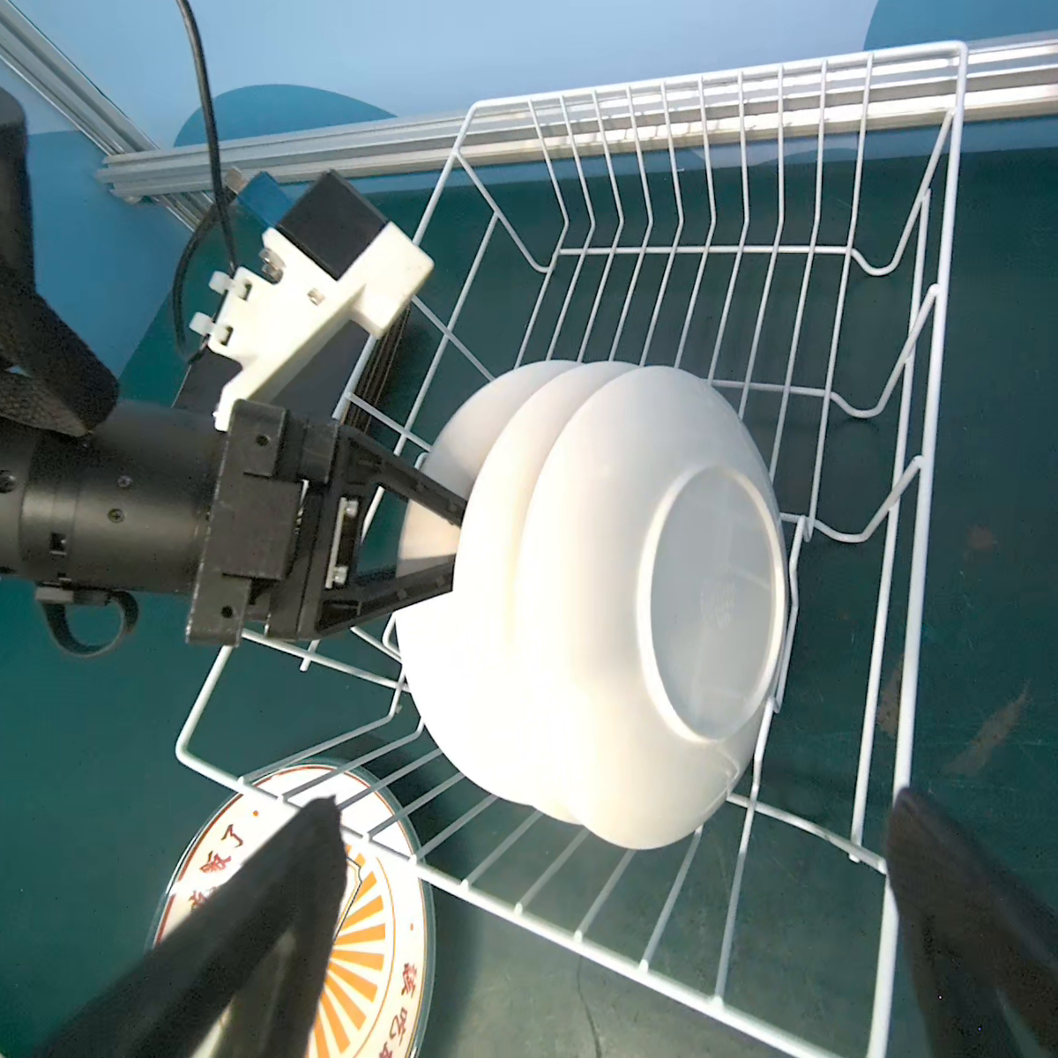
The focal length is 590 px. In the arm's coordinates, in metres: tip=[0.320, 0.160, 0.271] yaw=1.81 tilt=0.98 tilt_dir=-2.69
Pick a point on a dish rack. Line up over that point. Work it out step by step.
Dish rack: pixel (652, 248)
Where the gripper would land: (741, 814)
Gap right in the picture ≈ -0.022 m
Gap up in the picture ≈ 0.373 m
Picture right, in the arm's axes = (cos(yaw), sin(yaw)) = (cos(1.81), sin(1.81)) = (-0.237, 0.972)
Picture up, in the arm's axes = (-sin(yaw), cos(yaw)) = (-0.972, -0.237)
Move = gap right · picture right + gap up · picture up = -0.022 · (-0.237, 0.972) + 0.373 · (-0.972, -0.237) = (-0.357, -0.110) m
Target = tip + move = (0.320, 0.160) + (-0.357, -0.110) = (-0.037, 0.050) m
Length of the move = √((-0.357)² + (-0.110)²) = 0.374 m
Lined up before moving (within 0.02 m)? 0.374 ≥ 0.02, so no
